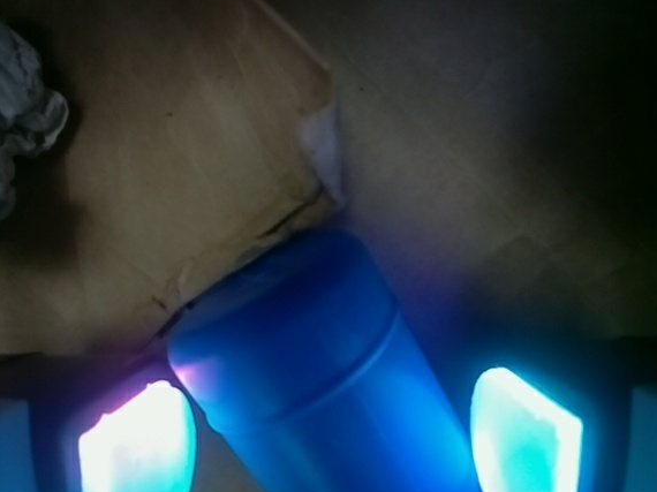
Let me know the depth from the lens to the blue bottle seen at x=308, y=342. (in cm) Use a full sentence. The depth of the blue bottle seen at x=308, y=342 is 6.2 cm.
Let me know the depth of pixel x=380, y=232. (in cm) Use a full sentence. The depth of pixel x=380, y=232 is 7.9 cm.
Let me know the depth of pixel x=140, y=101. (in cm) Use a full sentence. The depth of pixel x=140, y=101 is 7.2 cm.
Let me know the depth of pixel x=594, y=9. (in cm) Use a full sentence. The depth of pixel x=594, y=9 is 7.1 cm.
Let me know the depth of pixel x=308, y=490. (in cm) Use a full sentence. The depth of pixel x=308, y=490 is 6.6 cm.
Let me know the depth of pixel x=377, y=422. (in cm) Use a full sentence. The depth of pixel x=377, y=422 is 6.5 cm.
